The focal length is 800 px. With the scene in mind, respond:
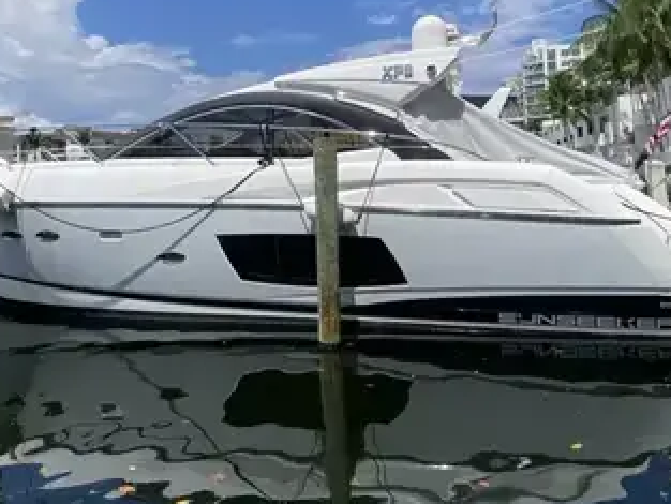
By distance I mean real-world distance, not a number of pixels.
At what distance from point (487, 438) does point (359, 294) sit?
11.5 ft

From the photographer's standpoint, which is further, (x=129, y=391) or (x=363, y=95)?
(x=363, y=95)

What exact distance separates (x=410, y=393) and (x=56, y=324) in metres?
6.12

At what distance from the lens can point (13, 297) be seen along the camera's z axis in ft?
39.8

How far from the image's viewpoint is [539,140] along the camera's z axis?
1116cm

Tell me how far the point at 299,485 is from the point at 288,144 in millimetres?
5362

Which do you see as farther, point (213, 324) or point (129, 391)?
point (213, 324)

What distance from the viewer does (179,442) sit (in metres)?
7.26

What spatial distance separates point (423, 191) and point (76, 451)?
15.8 ft

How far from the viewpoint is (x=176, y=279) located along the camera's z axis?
10.9 meters

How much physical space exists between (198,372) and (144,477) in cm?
315

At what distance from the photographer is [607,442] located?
7.04m

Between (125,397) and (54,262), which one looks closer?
(125,397)

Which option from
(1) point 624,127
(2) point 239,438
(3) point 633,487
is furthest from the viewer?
(1) point 624,127

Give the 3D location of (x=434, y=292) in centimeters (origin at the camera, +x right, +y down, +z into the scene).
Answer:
(122, 48, 1007)

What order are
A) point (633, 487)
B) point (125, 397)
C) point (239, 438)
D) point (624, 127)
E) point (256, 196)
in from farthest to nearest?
point (624, 127)
point (256, 196)
point (125, 397)
point (239, 438)
point (633, 487)

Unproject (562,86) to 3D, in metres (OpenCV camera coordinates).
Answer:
(20.35, -14.85, 70.64)

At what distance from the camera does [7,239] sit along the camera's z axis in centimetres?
1175

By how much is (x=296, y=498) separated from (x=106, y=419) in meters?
2.79

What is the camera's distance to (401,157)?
10.1 meters

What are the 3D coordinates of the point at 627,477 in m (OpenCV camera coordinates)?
(2.19, 1.66, 6.29)

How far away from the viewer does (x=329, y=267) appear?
977 centimetres

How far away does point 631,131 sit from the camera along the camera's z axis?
48186 millimetres
